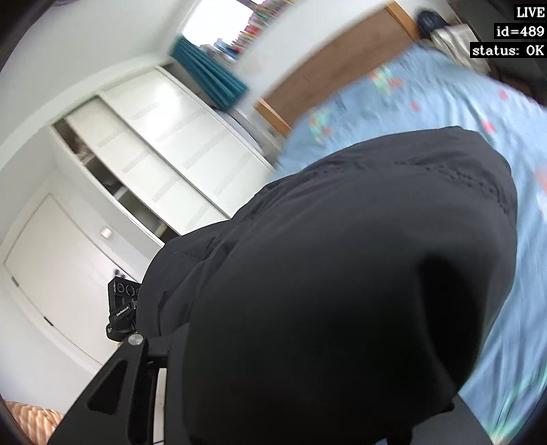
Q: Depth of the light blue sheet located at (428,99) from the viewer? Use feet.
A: In camera coordinates, the light blue sheet located at (428,99) has a depth of 1.8 feet.
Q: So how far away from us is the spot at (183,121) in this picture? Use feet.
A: The distance from the camera to the spot at (183,121) is 4.9 feet.
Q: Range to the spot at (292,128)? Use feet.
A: The estimated depth of the spot at (292,128) from the camera is 5.9 feet.
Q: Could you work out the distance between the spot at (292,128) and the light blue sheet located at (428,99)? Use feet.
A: The spot at (292,128) and the light blue sheet located at (428,99) sit about 4.6 feet from each other.
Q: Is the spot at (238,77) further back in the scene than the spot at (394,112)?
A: yes
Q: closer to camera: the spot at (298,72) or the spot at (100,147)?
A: Comparing the spot at (298,72) with the spot at (100,147), the nearer to the camera is the spot at (100,147).
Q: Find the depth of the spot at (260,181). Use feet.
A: The camera is separated from the spot at (260,181) by 6.2 feet.
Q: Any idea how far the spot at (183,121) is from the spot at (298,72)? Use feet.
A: Measured in 3D, the distance from the spot at (183,121) to the spot at (298,72) is 3.4 feet.
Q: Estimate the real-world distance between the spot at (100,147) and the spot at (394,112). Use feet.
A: The 3D distance between the spot at (100,147) and the spot at (394,112) comes to 5.8 feet.
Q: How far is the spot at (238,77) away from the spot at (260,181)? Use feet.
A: The straight-line distance between the spot at (238,77) and the spot at (260,181) is 3.5 feet.
